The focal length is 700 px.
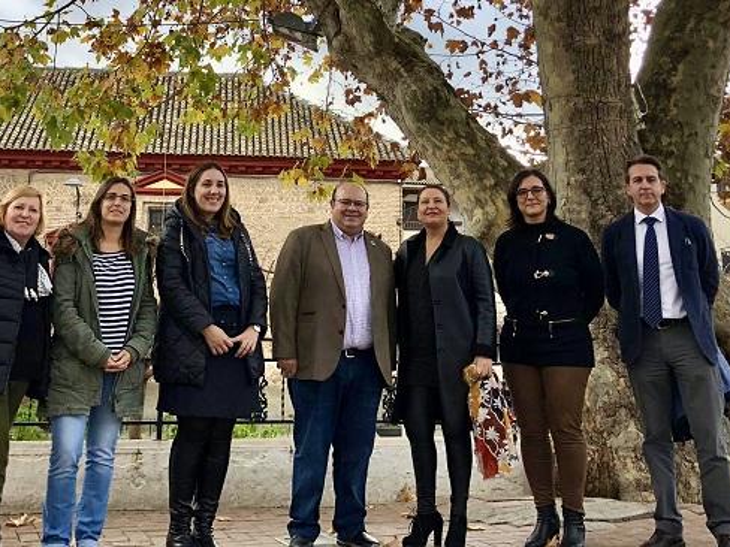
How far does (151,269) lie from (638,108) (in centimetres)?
468

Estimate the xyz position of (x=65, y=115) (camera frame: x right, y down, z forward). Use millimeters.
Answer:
(-3253, -1712, 7523)

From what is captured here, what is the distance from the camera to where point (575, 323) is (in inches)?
165

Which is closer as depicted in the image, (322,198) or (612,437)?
(612,437)

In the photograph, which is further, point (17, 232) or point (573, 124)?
point (573, 124)

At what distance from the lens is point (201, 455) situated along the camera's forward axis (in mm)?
4082

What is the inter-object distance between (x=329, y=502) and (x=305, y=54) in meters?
7.32

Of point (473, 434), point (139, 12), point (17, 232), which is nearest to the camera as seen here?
point (17, 232)

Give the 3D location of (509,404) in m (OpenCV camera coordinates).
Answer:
(1.15, 1.05, 5.70)

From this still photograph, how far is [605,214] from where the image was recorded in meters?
5.90

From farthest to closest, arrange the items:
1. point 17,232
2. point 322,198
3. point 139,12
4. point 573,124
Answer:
1. point 322,198
2. point 139,12
3. point 573,124
4. point 17,232

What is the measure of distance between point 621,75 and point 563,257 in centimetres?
267

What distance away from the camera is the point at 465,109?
6.63 metres

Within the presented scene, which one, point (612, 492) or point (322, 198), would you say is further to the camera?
point (322, 198)

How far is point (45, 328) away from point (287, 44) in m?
7.98

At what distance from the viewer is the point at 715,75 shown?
6684mm

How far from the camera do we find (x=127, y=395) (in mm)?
4095

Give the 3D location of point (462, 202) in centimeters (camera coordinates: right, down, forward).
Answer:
(88, -64, 638)

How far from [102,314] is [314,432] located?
144cm

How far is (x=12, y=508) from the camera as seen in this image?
580 cm

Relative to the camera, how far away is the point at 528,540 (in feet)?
14.1

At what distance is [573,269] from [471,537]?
6.50 ft

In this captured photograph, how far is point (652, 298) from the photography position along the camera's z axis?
168 inches
